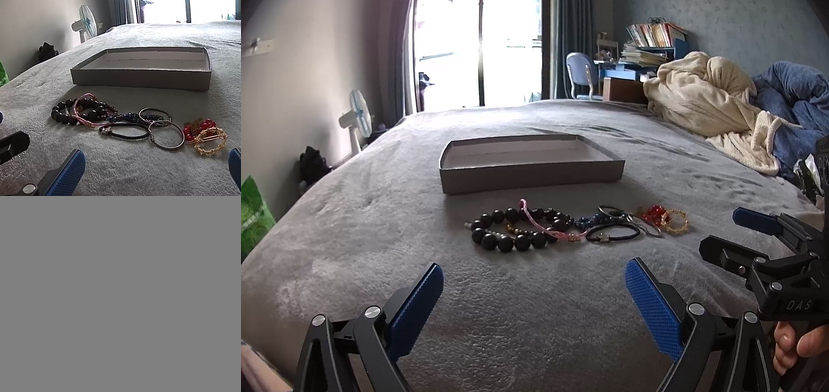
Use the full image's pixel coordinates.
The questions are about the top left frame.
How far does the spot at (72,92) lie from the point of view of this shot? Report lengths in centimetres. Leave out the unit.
36.9
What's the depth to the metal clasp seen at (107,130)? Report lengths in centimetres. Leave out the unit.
21.5
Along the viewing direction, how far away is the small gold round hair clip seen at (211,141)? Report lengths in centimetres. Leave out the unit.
18.6
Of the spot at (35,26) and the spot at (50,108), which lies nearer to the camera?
spot at (50,108)
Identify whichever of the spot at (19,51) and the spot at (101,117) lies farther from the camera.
spot at (19,51)
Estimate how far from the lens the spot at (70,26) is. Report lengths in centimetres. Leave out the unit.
201.6
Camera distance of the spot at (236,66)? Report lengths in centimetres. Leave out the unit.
36.5
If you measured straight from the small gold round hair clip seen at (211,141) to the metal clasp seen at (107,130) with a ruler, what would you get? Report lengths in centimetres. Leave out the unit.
12.6
